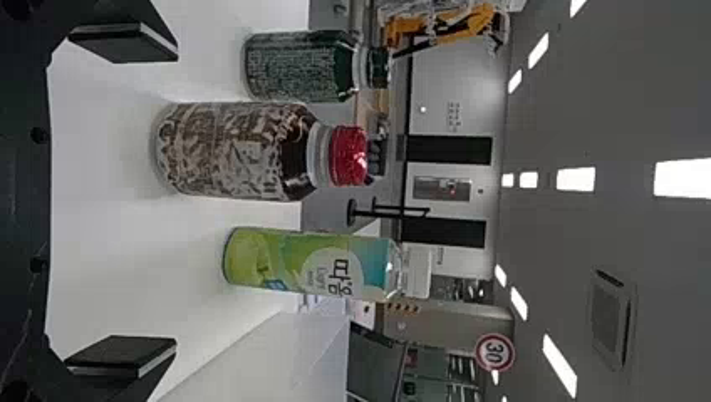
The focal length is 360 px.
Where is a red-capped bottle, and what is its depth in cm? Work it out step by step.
Position in the image: (243, 151)
Edges: (261, 103), (261, 200)
Size in pixels = 200 - 103 = 97 px
Real size: about 6.1 cm
Distance = focal length * real size / size in pixels = 360 * 6.1 / 97 = 22.6 cm
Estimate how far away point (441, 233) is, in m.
10.418
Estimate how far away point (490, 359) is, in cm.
433.9
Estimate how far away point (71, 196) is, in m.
0.186
